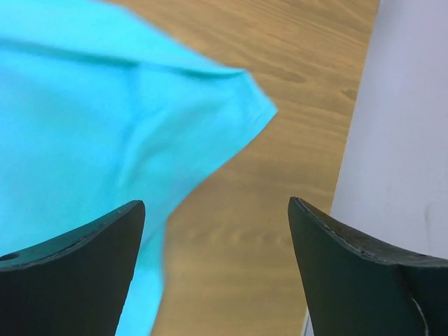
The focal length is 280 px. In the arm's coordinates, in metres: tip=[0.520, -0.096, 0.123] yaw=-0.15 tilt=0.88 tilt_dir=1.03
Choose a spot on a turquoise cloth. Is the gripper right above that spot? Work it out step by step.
Turquoise cloth: pixel (117, 115)
Spot straight below the gripper: (175, 186)
Error right in the image ~ -0.043 m
Error up in the image ~ 0.056 m
Image right, in the arm's axes = (cos(yaw), sin(yaw)) = (cos(-0.15), sin(-0.15)) = (0.989, -0.149)
Image up, in the arm's axes = (-sin(yaw), cos(yaw)) = (0.149, 0.989)
Move = error right * image right + error up * image up = -0.043 * (0.989, -0.149) + 0.056 * (0.149, 0.989) = (-0.034, 0.062) m
Goal = tip + move = (0.520, -0.096) + (-0.034, 0.062) = (0.486, -0.034) m
Length of the move = sqrt((-0.034)**2 + 0.062**2) = 0.071 m
Lined up (within 0.02 m)? 0.071 >= 0.02, so no
